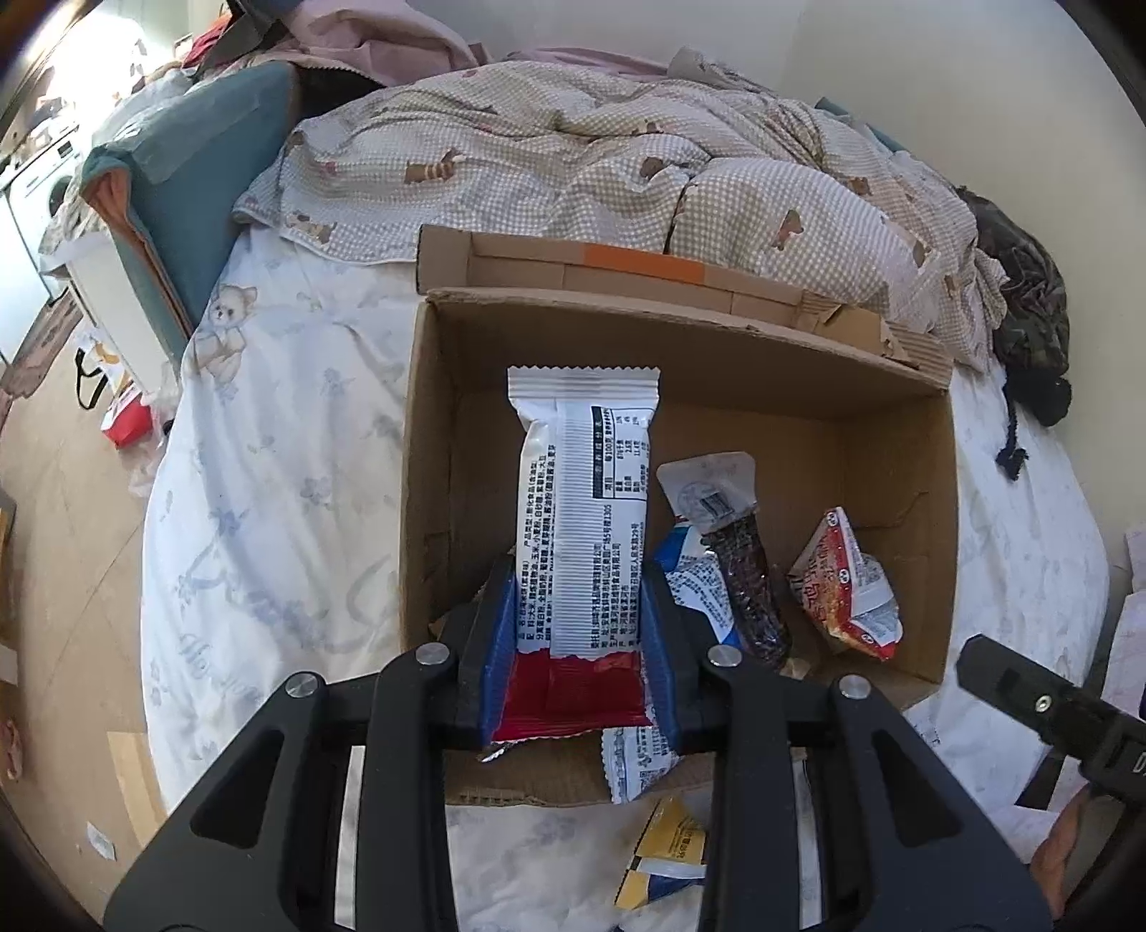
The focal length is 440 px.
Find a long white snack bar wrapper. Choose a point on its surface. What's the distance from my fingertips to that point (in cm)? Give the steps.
Where the fingertips would meet: at (574, 574), depth ≈ 13.1 cm
Long white snack bar wrapper: at (582, 480), depth ≈ 11.4 cm
Ahead = object depth − fingertip depth = 11.4 − 13.1 = -1.7 cm
Right of the fingertips ≈ 0.2 cm
Down from the fingertips ≈ -2.9 cm
Distance = √(ahead² + right² + down²) = √((-1.7)² + 0.2² + (-2.9)²) = 3.4 cm
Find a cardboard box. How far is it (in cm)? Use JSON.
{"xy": [586, 273], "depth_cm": 30.8}
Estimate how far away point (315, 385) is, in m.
0.295
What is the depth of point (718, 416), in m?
0.263
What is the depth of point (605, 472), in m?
0.115
